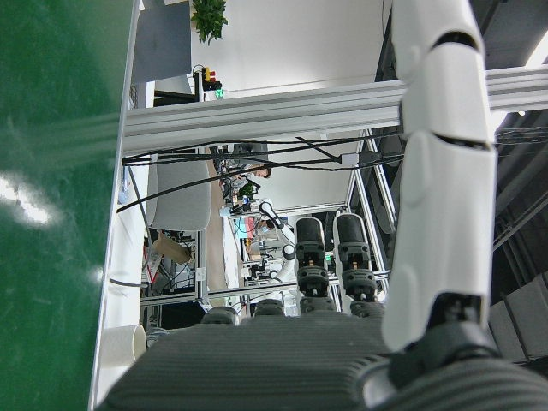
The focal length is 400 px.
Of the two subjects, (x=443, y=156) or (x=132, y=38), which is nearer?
(x=443, y=156)

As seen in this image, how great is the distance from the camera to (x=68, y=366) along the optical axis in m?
0.22

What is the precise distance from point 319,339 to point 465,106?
0.177 feet

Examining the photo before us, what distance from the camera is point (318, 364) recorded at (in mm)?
75

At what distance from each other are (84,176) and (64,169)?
2.7 centimetres

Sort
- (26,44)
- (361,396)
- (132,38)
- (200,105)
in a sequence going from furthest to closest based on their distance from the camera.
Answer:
(200,105), (132,38), (26,44), (361,396)

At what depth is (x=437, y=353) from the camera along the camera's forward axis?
0.208 feet

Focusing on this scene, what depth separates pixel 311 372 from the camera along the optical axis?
0.07m

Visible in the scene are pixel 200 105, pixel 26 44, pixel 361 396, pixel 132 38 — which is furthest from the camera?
pixel 200 105

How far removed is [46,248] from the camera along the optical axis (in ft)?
0.70

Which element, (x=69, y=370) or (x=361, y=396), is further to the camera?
(x=69, y=370)

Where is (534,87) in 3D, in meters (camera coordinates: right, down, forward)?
(0.358, -0.166, 0.545)

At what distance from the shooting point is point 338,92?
1.798ft

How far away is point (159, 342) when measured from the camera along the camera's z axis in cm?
8.9

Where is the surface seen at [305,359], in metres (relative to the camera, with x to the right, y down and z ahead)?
(0.006, 0.030, 0.078)

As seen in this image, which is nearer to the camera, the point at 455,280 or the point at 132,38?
the point at 455,280

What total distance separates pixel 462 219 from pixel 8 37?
232mm

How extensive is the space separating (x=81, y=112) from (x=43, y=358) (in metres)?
0.16

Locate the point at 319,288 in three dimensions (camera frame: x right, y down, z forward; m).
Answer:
(0.024, 0.044, 0.217)

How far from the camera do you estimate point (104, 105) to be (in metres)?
0.33

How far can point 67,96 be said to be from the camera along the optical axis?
25.8 cm

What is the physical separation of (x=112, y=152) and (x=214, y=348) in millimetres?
287

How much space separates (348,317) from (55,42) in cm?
25.2
